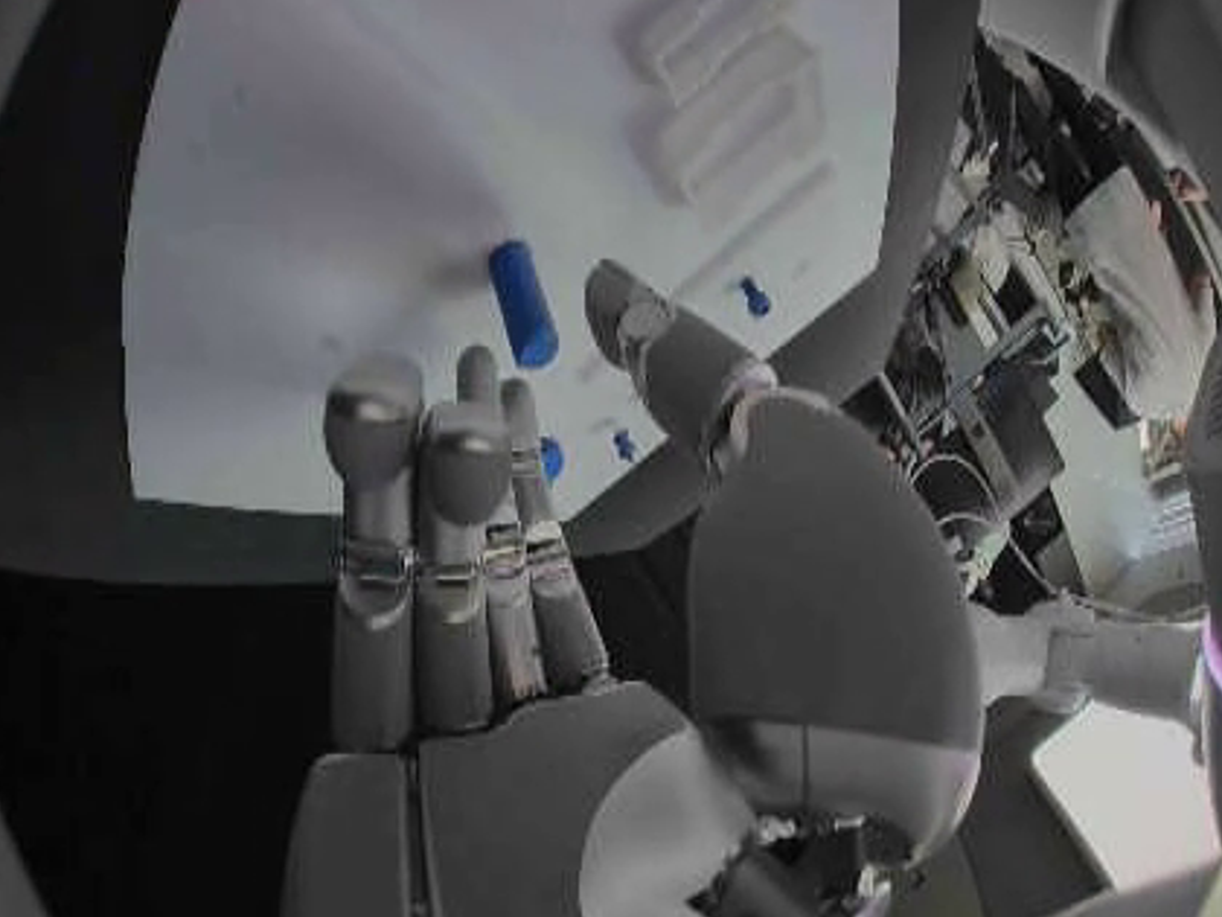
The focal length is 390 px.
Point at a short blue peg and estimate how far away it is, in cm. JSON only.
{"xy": [525, 301], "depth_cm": 12.2}
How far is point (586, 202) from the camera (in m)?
0.141
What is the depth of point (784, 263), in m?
0.223
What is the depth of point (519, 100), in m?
0.099
